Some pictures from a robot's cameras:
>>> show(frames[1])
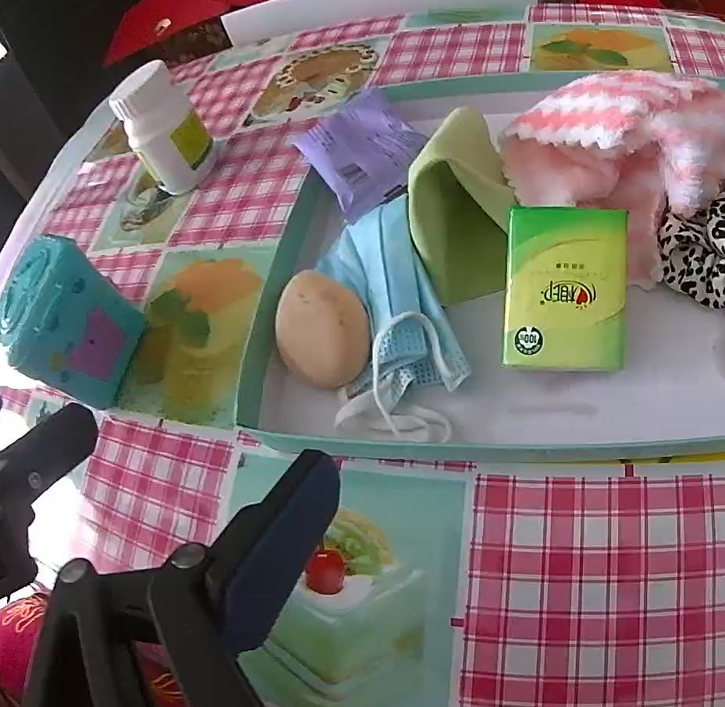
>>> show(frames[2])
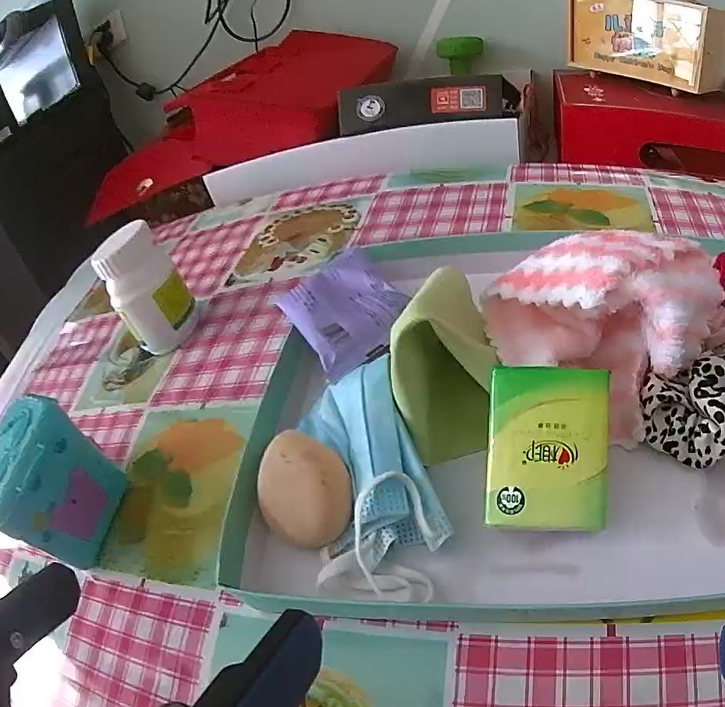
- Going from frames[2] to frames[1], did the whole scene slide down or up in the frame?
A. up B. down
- A.
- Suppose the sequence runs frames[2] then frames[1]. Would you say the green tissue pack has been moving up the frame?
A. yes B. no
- A.
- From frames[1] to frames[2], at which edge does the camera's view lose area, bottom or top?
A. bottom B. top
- A.
